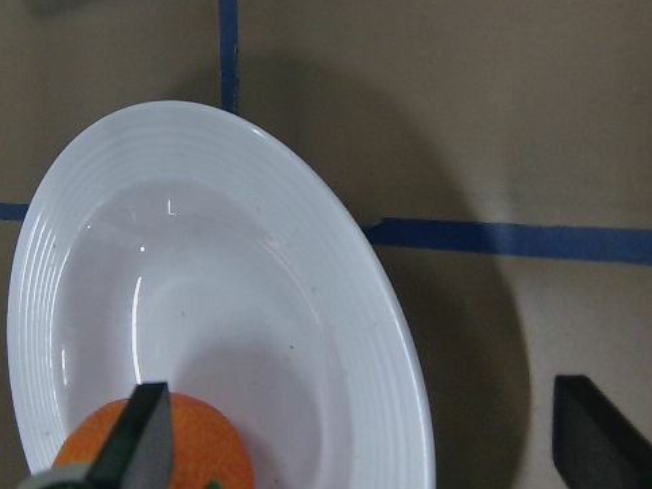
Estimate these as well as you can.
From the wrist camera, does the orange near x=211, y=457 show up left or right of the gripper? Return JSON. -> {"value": "left"}
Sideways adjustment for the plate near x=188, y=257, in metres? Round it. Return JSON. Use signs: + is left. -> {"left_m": 0.06}
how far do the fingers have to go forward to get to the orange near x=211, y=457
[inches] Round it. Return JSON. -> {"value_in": 2}
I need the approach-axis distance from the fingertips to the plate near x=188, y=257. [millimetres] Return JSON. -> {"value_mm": 103}
